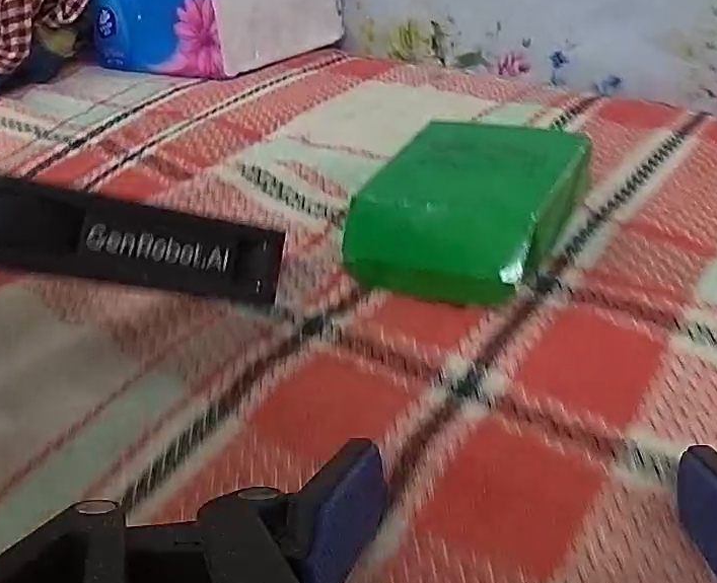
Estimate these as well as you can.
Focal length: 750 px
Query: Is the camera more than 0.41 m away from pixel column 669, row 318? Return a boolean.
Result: false
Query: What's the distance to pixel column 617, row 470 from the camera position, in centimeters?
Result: 15.7 cm, roughly.
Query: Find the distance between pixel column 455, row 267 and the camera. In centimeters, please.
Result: Pixel column 455, row 267 sits about 20.6 cm away.
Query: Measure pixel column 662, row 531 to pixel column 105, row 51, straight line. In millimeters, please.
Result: Straight line: 427 mm.
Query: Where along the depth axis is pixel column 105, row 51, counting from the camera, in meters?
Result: Close to 0.443 m.
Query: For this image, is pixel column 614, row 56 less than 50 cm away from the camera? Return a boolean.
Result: true
